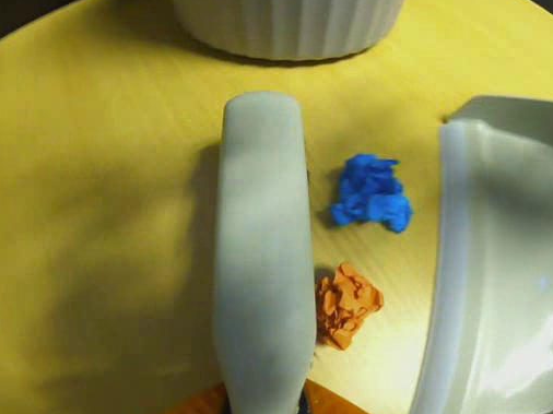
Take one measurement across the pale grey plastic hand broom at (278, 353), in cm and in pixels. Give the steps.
Physical size ≈ 3.2 cm
Endpoints: (216, 353), (312, 353)
Size in the image = 312 - 216 = 96 px
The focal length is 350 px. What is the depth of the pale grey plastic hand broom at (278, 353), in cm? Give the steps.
Distance from the camera = focal length · physical size / size in the image = 350 · 3.2 / 96 = 11.7 cm
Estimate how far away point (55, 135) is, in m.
0.195
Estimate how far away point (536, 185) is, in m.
0.170
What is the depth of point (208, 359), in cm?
15.1
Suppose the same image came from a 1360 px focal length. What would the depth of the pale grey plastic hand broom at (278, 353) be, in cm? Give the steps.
Distance from the camera = focal length · physical size / size in the image = 1360 · 3.2 / 96 = 45.3 cm
